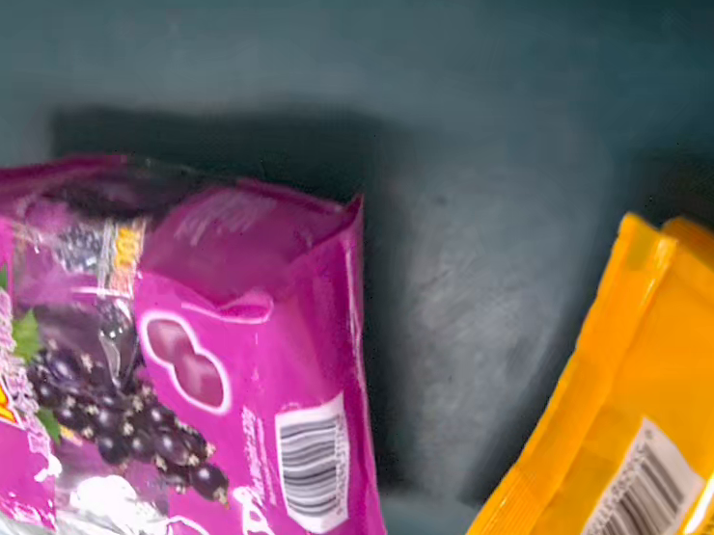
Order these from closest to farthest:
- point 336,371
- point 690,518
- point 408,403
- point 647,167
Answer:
point 690,518, point 336,371, point 647,167, point 408,403

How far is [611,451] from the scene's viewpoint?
203mm

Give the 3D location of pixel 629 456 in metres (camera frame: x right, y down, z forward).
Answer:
(0.066, 0.046, 0.197)

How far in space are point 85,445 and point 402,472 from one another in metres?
0.12

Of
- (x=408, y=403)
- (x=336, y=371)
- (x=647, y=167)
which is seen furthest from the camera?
(x=408, y=403)

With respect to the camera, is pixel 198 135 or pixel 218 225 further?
pixel 198 135

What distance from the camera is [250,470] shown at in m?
0.20

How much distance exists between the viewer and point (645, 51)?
0.719 ft

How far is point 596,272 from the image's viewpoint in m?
0.24

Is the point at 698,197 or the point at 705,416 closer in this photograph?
the point at 705,416

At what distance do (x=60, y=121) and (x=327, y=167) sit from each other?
0.368 ft

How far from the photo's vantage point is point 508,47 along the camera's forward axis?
22.3 cm

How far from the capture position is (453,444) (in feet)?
0.86

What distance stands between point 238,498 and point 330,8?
0.15 meters

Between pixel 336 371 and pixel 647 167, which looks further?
pixel 647 167

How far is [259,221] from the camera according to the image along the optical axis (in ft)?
0.66

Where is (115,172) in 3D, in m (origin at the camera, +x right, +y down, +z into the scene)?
(-0.090, -0.034, 0.229)

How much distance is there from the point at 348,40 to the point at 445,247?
0.241 feet

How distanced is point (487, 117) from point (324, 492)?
123 mm

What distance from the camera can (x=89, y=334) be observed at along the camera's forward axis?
19.8 cm

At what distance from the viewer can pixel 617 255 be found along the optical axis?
0.22m

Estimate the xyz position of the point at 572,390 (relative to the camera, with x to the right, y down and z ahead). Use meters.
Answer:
(0.059, 0.035, 0.221)

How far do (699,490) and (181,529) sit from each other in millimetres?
147
